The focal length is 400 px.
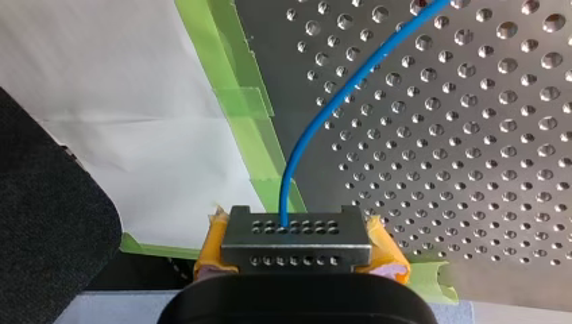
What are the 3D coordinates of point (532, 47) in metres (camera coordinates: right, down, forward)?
(0.124, -0.064, 0.207)

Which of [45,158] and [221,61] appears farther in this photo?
[45,158]

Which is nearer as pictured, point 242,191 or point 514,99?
point 514,99

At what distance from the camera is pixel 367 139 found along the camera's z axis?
0.28 metres

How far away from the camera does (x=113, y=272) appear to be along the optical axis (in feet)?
2.60

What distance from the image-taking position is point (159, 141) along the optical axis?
1.240 feet

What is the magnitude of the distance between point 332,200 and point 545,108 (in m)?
0.17

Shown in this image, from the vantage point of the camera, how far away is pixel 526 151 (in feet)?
0.82

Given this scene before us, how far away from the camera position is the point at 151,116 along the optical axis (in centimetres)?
35.7

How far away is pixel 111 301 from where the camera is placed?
1.722 feet

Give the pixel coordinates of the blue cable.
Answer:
(317, 127)

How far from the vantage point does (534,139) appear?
0.24 m

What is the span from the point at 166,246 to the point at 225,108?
0.923 ft

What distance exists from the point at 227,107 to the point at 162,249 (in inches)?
11.63

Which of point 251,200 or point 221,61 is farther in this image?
point 251,200

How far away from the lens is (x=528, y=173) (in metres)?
0.26

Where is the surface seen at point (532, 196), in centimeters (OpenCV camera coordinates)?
(16.2, 1.5, 27.0)

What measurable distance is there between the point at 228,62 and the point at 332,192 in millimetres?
132
